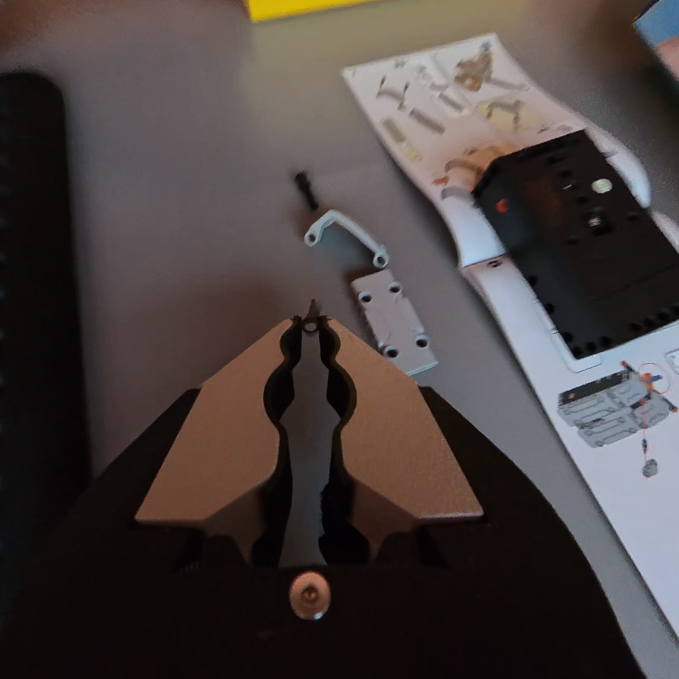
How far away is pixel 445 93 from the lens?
258 millimetres

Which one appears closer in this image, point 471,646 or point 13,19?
point 471,646

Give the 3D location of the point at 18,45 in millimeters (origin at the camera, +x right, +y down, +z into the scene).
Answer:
(-241, -220, 255)

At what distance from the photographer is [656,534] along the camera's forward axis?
6.00 inches

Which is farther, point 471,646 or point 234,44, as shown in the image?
point 234,44

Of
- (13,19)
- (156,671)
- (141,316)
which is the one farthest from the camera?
(13,19)

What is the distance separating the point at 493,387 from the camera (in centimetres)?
17.5

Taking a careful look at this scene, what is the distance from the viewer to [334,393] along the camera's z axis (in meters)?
0.107

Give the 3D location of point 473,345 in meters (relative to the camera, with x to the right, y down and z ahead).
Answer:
(0.067, 0.004, 0.183)

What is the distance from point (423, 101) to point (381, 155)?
0.059 meters

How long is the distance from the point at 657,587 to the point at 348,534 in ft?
0.402

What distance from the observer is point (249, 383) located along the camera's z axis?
0.312ft

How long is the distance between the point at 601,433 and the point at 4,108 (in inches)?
14.52

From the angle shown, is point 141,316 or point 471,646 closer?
point 471,646

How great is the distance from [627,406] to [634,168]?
14.5cm

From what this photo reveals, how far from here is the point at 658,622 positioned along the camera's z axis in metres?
0.140

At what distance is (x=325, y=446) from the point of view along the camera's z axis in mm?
158

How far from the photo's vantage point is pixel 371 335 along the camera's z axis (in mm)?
182

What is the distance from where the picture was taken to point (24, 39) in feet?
0.846

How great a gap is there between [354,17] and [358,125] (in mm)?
124

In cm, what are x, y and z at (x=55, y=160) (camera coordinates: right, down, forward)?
(-16.9, -10.6, 20.1)

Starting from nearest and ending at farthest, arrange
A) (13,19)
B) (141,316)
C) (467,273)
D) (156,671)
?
(156,671) → (141,316) → (467,273) → (13,19)
